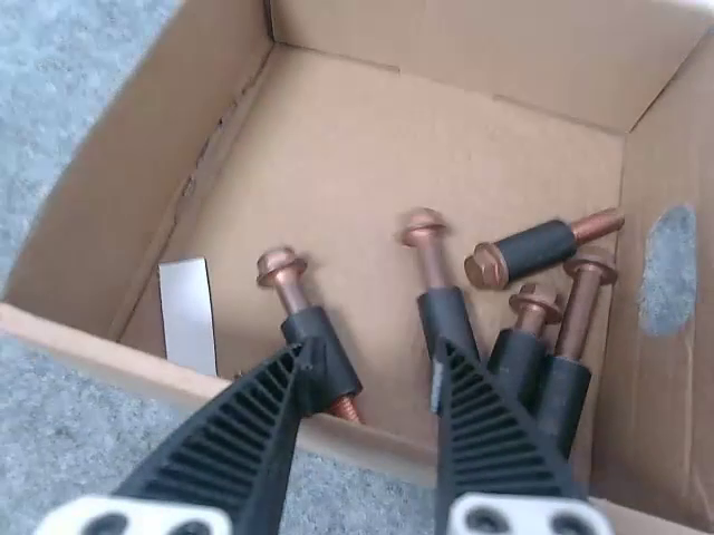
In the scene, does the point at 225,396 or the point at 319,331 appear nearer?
the point at 225,396

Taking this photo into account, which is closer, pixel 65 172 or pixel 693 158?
pixel 65 172

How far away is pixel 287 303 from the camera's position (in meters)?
0.198

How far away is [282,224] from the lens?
221 millimetres

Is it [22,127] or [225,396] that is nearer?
[225,396]

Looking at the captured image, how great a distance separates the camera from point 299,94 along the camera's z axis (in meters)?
0.252

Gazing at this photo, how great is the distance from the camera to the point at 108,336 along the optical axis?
0.185 meters

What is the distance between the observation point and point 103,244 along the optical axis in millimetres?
170

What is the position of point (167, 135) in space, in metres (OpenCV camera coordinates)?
(-0.076, -0.050, 0.191)

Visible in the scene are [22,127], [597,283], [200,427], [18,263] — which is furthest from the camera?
[22,127]

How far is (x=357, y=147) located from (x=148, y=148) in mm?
96

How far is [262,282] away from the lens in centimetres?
20.4

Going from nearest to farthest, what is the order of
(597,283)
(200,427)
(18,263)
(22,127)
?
(200,427)
(18,263)
(597,283)
(22,127)

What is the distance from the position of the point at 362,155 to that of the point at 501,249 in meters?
0.082

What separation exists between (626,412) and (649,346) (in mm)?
25

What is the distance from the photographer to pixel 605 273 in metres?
0.207

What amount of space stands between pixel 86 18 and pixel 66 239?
17.1 cm

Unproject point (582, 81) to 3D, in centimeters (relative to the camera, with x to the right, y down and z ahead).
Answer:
(10.1, -8.7, 23.7)

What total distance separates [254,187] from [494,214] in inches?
4.35

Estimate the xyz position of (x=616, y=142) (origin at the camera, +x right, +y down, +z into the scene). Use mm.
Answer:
(126, -64, 256)

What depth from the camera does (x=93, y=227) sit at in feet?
0.537

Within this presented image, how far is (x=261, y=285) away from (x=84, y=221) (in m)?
0.069

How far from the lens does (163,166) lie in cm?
19.4
